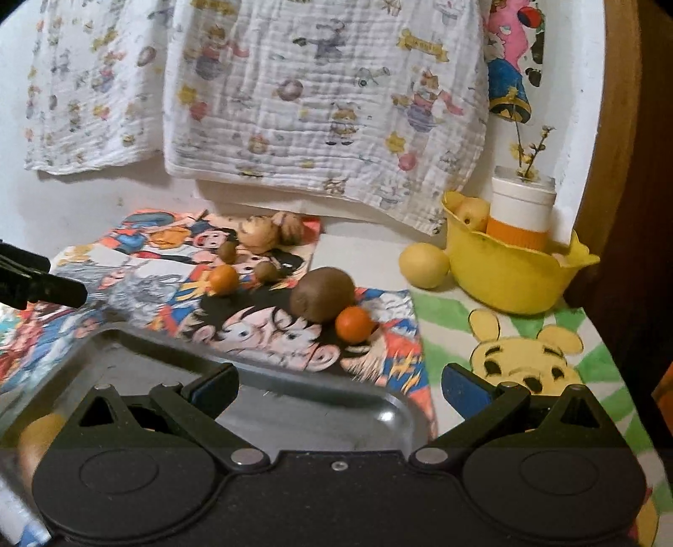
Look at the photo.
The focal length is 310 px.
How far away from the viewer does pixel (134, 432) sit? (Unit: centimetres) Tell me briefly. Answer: Close to 5.5 centimetres.
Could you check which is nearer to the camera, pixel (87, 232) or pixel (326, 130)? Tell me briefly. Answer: Pixel (326, 130) is closer to the camera.
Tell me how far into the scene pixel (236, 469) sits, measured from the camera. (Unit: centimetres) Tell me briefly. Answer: That's 5.1 centimetres.
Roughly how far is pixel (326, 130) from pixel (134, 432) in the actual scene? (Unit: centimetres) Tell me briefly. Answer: ~42.5 centimetres
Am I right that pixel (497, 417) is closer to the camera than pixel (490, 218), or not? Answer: yes
